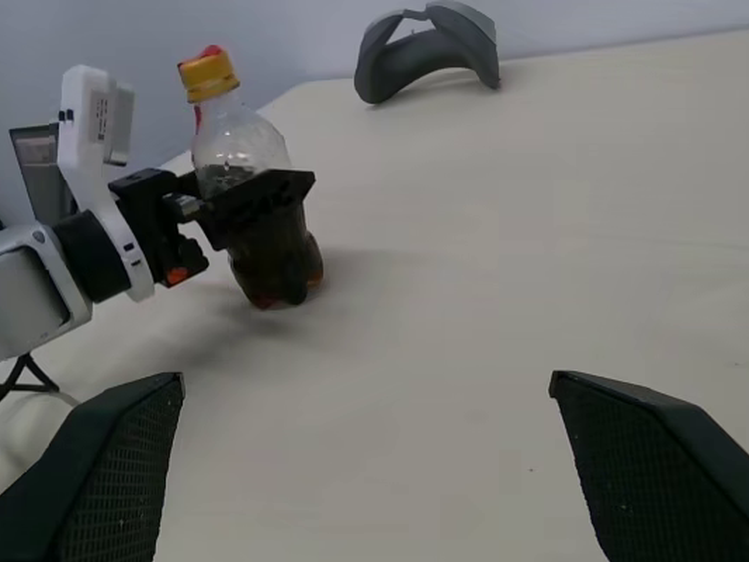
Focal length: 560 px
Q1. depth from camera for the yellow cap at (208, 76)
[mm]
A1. about 304 millimetres

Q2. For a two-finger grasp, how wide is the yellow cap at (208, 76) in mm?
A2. about 29 millimetres

